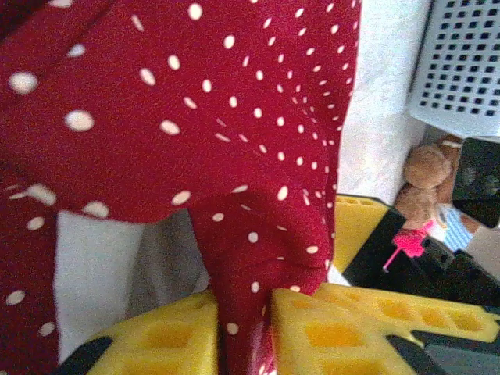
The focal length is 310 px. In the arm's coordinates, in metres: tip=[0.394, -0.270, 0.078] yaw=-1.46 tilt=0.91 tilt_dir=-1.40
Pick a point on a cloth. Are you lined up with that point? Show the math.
Cloth: pixel (148, 109)
Where the gripper would land if lowered straight down: (137, 241)
Error right in the picture ≈ -0.017 m (measured parallel to the ground, though from here the point appears right of the landing spot)
Error up in the picture ≈ 0.059 m
Picture right, in the arm's axes = (cos(yaw), sin(yaw)) = (cos(-1.46), sin(-1.46)) = (0.111, -0.994)
Picture up, in the arm's axes = (-sin(yaw), cos(yaw)) = (0.994, 0.111)
Move = error right · picture right + error up · picture up = -0.017 · (0.111, -0.994) + 0.059 · (0.994, 0.111) = (0.057, 0.023) m
New position = tip + move = (0.394, -0.270) + (0.057, 0.023) = (0.451, -0.247) m
Distance to move = √(0.057² + 0.023²) = 0.061 m
Lined up (within 0.02 m)? 0.061 ≥ 0.02, so no
